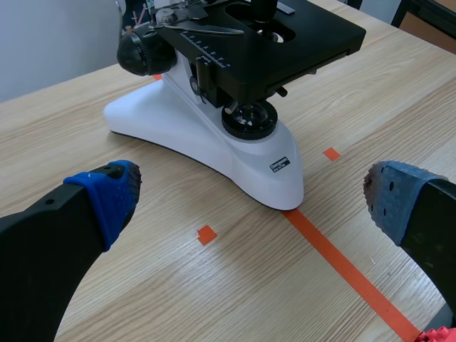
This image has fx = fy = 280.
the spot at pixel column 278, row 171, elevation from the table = 2.2 inches.
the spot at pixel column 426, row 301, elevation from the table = 0.0 inches.
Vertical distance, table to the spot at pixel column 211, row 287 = 0.0 inches.
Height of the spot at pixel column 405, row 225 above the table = 8.6 inches.
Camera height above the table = 11.8 inches.
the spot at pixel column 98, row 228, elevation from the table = 8.5 inches.
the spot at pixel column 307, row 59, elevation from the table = 7.2 inches.
